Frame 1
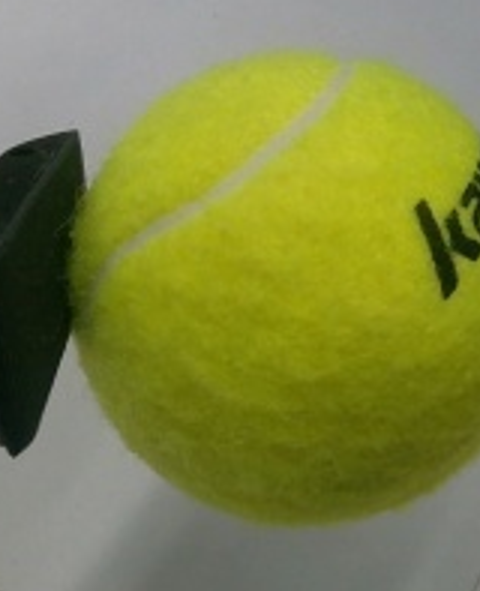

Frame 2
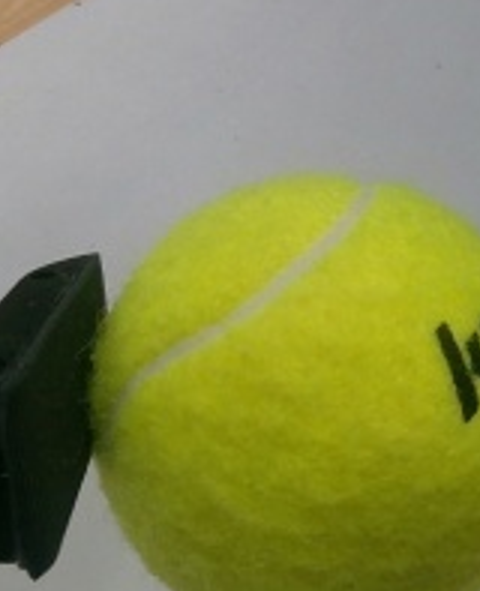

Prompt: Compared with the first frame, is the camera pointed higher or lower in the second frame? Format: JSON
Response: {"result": "higher"}

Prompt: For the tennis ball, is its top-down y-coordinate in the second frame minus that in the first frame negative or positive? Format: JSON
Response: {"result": "positive"}

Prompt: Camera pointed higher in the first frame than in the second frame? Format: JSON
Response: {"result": "no"}

